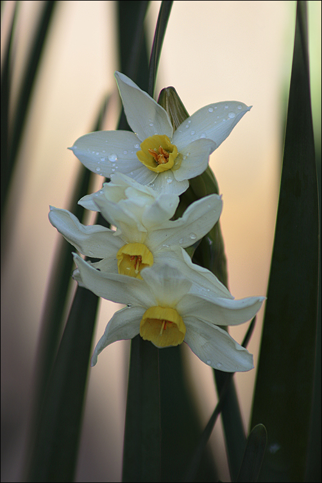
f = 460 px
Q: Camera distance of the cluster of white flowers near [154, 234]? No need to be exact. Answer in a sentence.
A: The picture puts the cluster of white flowers near [154, 234] at a depth of 4 in.
